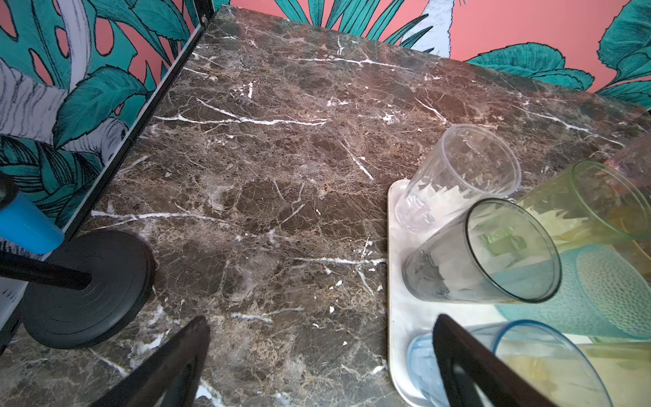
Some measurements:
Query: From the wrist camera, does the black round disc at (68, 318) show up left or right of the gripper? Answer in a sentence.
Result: To center on the black round disc at (68, 318), the arm must translate left.
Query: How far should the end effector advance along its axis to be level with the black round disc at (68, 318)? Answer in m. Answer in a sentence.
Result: Along the gripper's pointing direction, the black round disc at (68, 318) lies ahead of the fingertips by 0.089 m.
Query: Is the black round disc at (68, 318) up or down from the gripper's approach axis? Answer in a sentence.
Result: To aim directly at the black round disc at (68, 318), the end effector must shift, in its own frame, down.
